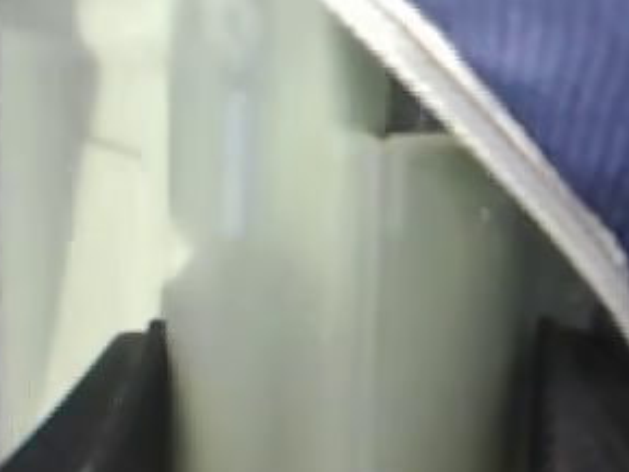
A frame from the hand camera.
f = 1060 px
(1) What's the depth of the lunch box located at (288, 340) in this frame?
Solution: approx. 9 cm
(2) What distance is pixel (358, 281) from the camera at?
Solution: approx. 9 cm
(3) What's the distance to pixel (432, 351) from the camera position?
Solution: approx. 9 cm
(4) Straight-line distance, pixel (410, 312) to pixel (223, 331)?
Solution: approx. 2 cm
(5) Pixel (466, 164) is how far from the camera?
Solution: approx. 9 cm
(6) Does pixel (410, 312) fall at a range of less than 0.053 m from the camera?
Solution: nope
